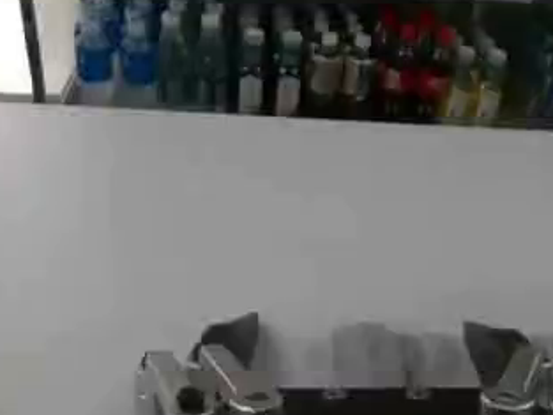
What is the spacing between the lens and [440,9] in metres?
1.106

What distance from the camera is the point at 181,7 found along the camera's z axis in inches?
40.11

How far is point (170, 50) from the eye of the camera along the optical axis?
3.324 ft

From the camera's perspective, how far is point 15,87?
1.812 meters

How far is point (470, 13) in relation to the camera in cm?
111.4

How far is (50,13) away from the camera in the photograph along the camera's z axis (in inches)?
44.04
